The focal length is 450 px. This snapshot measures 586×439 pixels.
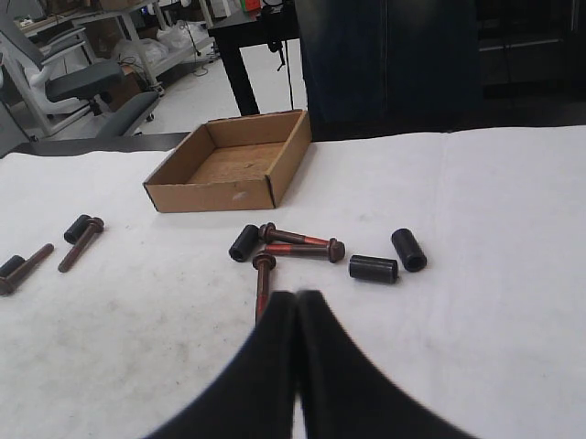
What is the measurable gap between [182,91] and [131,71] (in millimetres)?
400

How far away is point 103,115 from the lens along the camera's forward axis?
3.152 metres

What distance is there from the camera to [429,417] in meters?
0.065

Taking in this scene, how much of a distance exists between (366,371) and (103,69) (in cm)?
327.6

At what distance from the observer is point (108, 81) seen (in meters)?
2.848

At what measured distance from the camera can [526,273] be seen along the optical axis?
31.4cm

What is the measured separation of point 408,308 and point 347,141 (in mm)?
278

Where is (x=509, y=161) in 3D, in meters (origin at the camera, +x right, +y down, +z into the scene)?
(0.205, -0.036, 0.429)

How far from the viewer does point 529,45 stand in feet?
7.742

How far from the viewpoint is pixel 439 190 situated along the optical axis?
417 millimetres

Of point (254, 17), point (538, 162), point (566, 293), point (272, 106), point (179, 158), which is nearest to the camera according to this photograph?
point (566, 293)

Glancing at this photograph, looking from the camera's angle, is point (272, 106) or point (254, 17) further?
point (272, 106)

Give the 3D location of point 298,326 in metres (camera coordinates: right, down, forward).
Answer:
(0.001, 0.028, 0.097)

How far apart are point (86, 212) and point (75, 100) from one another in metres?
2.723

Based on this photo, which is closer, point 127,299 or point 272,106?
point 127,299

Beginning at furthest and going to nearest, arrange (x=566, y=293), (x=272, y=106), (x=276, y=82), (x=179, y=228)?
(x=276, y=82) → (x=272, y=106) → (x=179, y=228) → (x=566, y=293)

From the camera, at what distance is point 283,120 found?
57.0 centimetres

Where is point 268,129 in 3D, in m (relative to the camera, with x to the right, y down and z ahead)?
(-0.032, -0.091, 0.583)

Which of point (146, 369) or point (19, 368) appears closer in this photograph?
point (146, 369)

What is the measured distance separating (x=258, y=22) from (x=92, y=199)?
0.955 metres

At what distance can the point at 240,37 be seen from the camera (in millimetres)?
1414

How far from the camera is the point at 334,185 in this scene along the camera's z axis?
0.472m

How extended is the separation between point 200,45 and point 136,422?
4.052 m
